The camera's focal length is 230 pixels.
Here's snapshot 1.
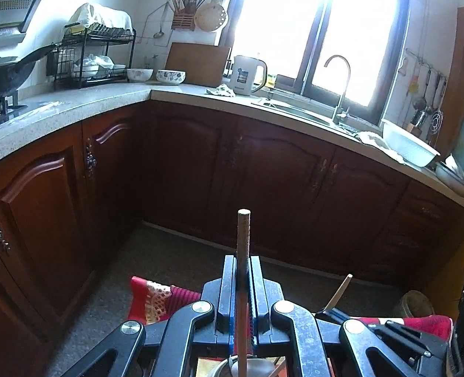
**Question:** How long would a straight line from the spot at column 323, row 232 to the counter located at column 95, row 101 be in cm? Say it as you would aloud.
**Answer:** one hundred eight centimetres

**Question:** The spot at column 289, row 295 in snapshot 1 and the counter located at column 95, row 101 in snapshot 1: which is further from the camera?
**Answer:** the spot at column 289, row 295 in snapshot 1

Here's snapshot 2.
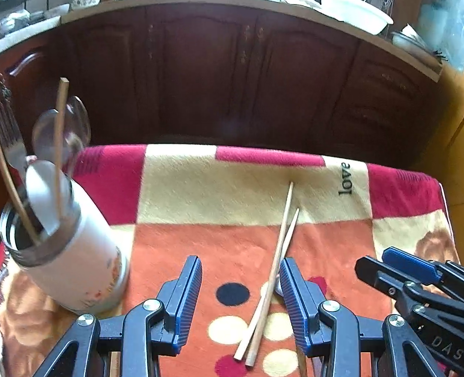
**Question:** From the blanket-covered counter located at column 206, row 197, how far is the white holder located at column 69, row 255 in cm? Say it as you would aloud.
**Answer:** eighteen centimetres

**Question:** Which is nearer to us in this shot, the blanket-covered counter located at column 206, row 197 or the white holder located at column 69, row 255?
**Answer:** the white holder

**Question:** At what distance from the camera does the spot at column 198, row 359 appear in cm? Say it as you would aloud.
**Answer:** seventeen centimetres

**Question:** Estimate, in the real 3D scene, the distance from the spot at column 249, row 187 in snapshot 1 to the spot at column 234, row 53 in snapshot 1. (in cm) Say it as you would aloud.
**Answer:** ninety-five centimetres

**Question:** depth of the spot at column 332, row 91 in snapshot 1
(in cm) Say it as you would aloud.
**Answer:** one hundred twenty-six centimetres

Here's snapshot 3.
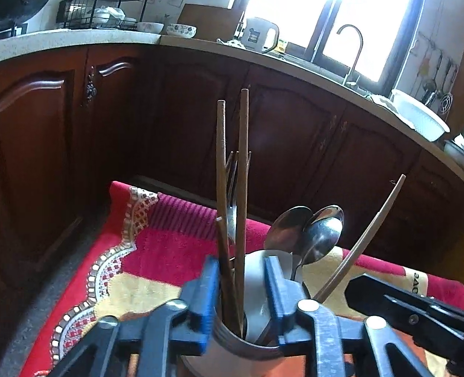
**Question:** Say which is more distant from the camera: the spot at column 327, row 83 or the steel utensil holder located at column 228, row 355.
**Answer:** the spot at column 327, row 83

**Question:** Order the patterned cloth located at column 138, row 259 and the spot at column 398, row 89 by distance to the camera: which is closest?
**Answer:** the patterned cloth located at column 138, row 259

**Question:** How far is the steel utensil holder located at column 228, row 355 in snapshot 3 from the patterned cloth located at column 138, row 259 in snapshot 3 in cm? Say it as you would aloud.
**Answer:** nineteen centimetres

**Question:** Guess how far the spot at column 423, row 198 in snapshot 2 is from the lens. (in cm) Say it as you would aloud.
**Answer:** thirty-three centimetres

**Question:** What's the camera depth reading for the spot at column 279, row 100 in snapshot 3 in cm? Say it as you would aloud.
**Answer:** eighty-two centimetres

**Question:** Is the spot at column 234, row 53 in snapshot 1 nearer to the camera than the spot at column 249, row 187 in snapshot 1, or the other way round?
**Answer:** the spot at column 249, row 187 in snapshot 1

